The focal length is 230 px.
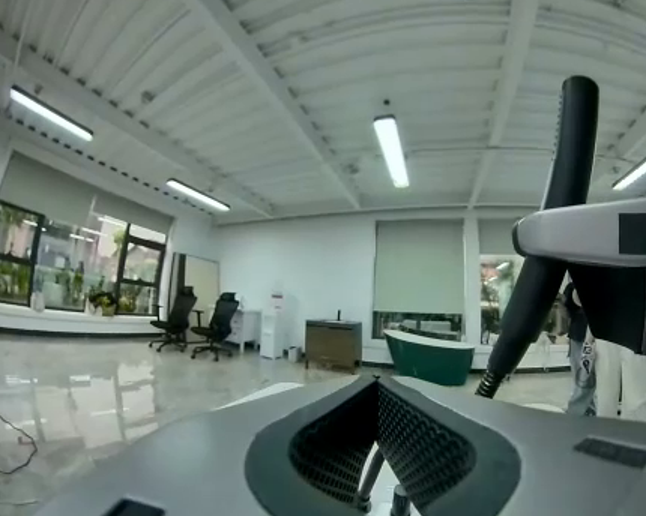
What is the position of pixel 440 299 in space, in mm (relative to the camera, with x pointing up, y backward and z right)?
(-685, -3351, 1920)

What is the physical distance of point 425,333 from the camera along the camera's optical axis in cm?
334.2

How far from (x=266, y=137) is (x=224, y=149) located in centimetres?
70.8

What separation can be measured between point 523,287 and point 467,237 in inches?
155.12

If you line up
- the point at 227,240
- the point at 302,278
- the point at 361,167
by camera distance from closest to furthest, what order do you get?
the point at 361,167 < the point at 302,278 < the point at 227,240

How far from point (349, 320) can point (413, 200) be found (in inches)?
92.69

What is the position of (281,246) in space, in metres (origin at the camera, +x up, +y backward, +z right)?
(0.231, -4.713, -0.845)

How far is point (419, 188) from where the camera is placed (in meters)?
3.343

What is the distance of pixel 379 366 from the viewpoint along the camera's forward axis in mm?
3436

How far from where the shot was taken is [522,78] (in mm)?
1139

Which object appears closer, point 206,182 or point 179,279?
point 206,182

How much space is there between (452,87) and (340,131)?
1.265 metres

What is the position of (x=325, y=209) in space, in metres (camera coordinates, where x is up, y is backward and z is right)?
(0.922, -4.279, 0.029)

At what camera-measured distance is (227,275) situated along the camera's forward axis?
519.2cm

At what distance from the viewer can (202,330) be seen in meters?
3.564

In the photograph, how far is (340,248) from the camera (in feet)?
13.718

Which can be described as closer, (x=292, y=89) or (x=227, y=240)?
(x=292, y=89)

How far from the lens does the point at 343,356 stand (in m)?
3.185

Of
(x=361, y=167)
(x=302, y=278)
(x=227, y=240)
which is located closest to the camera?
(x=361, y=167)

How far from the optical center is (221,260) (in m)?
5.376

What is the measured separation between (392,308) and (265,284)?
8.497 ft

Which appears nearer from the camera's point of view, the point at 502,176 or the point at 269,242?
the point at 502,176

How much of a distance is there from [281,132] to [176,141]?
1.532 meters
